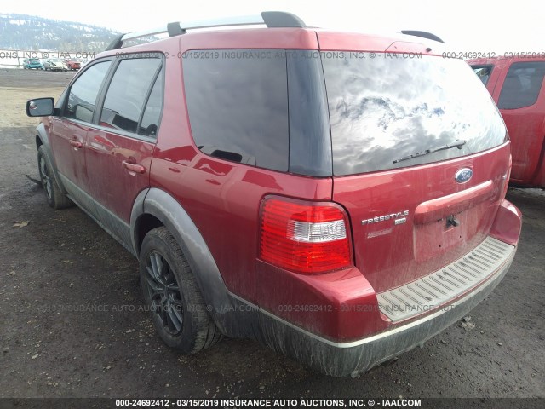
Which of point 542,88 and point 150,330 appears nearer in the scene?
point 150,330

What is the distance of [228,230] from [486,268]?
1456mm

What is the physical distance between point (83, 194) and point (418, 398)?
3.10 meters

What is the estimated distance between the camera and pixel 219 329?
2113 mm

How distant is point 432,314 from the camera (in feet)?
5.81

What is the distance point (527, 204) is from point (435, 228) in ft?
14.1

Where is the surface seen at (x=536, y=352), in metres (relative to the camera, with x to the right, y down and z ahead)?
(1.69, 0.95, 2.46)

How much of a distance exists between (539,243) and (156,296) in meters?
3.86

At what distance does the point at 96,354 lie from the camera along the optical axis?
93.6 inches

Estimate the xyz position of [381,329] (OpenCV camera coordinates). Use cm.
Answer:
(46, 52, 161)

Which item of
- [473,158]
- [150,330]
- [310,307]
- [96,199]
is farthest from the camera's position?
[96,199]

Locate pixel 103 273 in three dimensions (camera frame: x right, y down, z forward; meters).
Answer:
(-1.46, 0.59, 3.31)

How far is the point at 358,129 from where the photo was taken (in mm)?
1637

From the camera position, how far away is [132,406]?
6.64 feet

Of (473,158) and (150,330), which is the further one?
(150,330)

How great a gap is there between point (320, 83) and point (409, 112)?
501mm

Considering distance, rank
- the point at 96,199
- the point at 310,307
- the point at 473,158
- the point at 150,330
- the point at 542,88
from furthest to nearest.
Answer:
the point at 542,88, the point at 96,199, the point at 150,330, the point at 473,158, the point at 310,307

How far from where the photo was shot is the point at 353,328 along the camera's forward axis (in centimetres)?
154

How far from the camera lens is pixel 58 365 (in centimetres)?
228

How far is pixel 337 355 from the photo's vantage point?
1.56 meters

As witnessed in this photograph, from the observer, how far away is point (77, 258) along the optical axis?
3.55m

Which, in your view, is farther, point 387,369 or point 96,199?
point 96,199

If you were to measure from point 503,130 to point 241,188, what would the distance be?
5.99 ft
